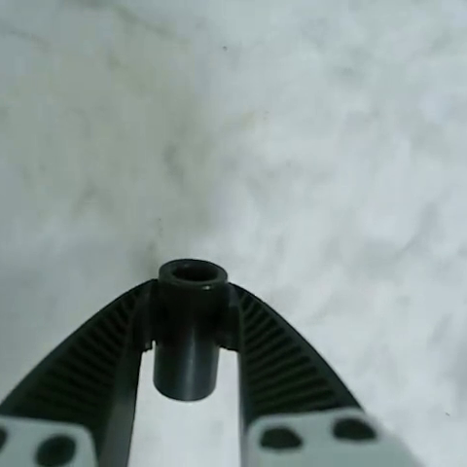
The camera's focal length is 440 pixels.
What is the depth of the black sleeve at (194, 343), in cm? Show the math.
Real span ≈ 4.0 cm
Edges: (194, 260), (194, 401)
Span in the image = 401 - 260 = 141 px
Distance = focal length * real span / span in the image = 440 * 4.0 / 141 = 12.5 cm
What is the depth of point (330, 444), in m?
0.074
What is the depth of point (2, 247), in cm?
13.7
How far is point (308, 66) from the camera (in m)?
0.131
